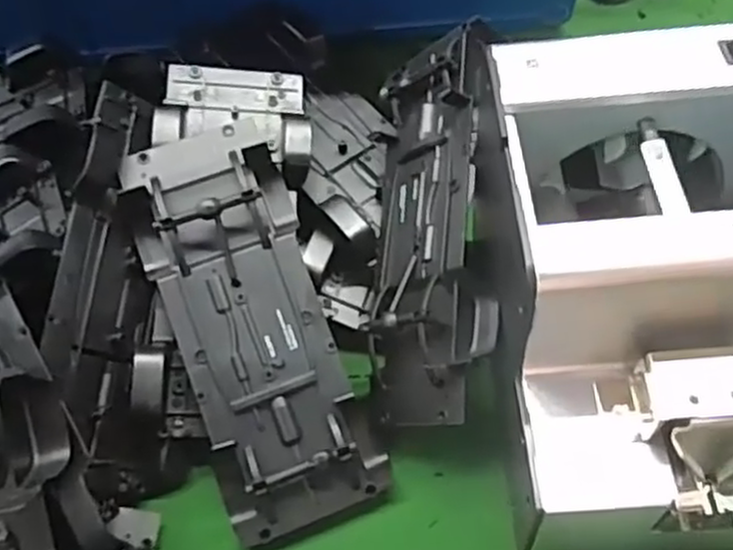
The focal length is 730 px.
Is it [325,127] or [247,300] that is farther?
[325,127]

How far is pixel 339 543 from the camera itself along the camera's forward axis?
0.337 meters

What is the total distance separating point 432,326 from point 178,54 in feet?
0.804

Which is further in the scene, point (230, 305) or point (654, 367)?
point (230, 305)

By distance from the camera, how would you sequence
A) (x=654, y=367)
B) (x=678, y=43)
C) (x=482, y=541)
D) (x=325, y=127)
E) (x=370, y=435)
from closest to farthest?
1. (x=654, y=367)
2. (x=678, y=43)
3. (x=482, y=541)
4. (x=370, y=435)
5. (x=325, y=127)

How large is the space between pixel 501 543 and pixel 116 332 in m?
0.206

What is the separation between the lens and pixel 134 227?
0.365 m

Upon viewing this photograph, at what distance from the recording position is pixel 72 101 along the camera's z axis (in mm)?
424

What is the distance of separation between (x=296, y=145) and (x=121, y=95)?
3.68 inches

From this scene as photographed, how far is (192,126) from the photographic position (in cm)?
38.4

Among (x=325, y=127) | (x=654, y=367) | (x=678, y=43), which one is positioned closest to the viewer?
(x=654, y=367)

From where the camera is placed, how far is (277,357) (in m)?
0.344

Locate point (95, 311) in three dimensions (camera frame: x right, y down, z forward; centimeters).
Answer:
(-13.0, 1.8, 35.1)

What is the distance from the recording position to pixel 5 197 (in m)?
0.384

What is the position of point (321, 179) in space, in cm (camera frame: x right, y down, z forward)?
(-2.5, -5.3, 40.4)

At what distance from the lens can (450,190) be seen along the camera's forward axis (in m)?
0.334

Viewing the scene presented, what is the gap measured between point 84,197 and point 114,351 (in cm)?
7.6

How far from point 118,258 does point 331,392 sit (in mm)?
127

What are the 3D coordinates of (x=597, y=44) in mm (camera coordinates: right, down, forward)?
(96, -95, 297)

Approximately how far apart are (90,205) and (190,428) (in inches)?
4.69

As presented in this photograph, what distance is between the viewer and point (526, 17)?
1.610 feet

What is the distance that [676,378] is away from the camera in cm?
25.6

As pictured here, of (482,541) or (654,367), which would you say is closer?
(654,367)
